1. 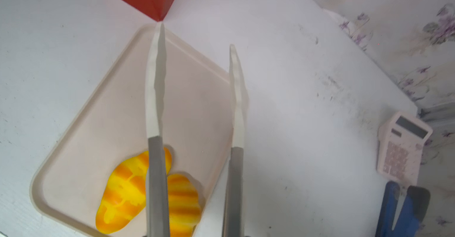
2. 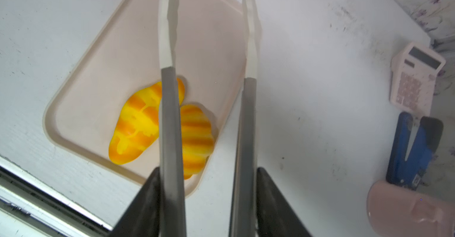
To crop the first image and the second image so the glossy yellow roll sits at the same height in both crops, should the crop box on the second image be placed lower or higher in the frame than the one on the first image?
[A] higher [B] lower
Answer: A
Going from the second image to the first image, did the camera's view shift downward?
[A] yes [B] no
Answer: B
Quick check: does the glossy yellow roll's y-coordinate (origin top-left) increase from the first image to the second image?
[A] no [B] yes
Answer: A
